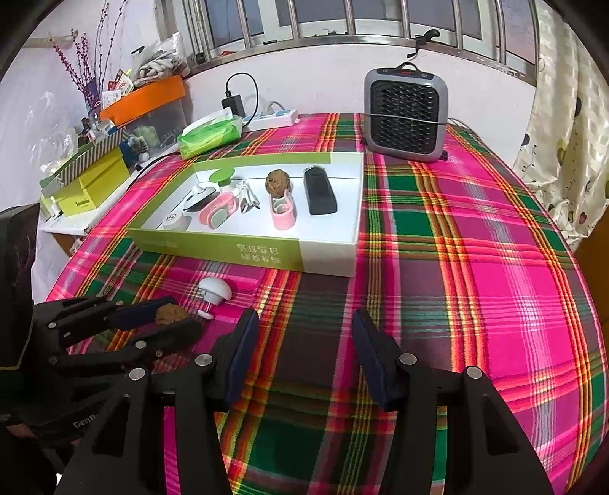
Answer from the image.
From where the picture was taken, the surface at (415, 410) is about 51 millimeters away.
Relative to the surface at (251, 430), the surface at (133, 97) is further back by 273 millimeters.
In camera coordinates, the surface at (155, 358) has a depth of 109 millimeters.
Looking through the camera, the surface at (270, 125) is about 467 millimeters away.
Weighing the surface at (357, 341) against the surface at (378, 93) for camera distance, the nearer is the surface at (357, 341).
